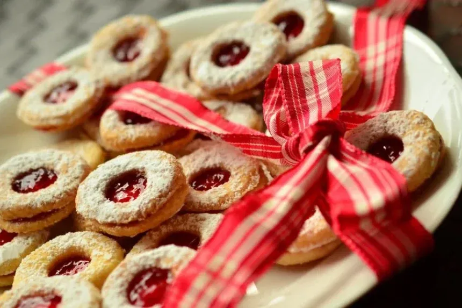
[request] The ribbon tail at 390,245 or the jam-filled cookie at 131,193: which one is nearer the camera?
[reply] the ribbon tail
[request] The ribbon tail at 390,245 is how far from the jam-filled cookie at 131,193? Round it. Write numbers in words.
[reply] eleven centimetres
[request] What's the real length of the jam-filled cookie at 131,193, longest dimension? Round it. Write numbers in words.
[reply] five centimetres
